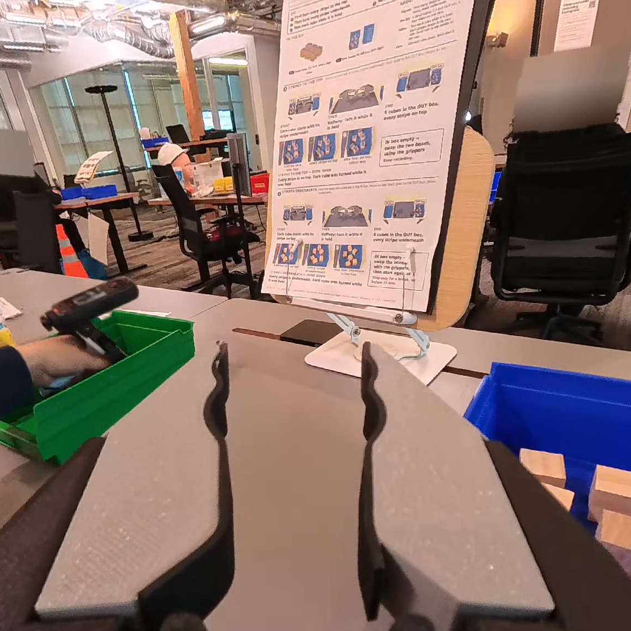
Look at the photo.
Prompt: What's the depth to the point at (354,77) (inches)?
Response: 25 inches

Prompt: Work out how far the point at (439,126) is from the camera's viewpoint. (in inches)
Response: 23 inches

Prompt: Which is the more distant of the point at (314,405) and the point at (595,590)?
Response: the point at (314,405)

